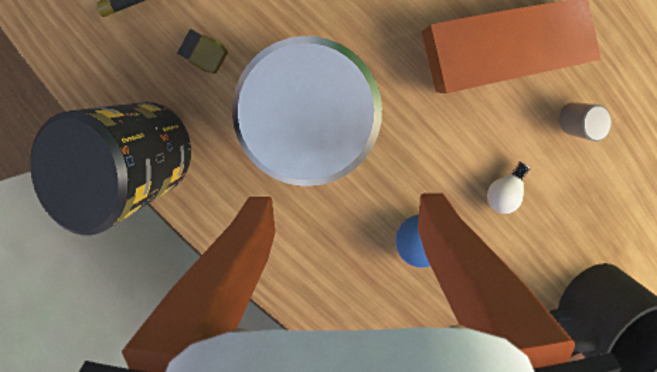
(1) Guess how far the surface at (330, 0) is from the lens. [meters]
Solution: 0.289 metres
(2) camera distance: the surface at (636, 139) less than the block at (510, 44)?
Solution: no
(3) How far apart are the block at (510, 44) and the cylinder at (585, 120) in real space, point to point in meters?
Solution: 0.078 metres
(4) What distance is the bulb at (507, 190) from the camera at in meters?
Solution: 0.291 metres
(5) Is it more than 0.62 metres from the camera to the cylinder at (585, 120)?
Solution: no
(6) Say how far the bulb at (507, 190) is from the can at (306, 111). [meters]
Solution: 0.171 metres
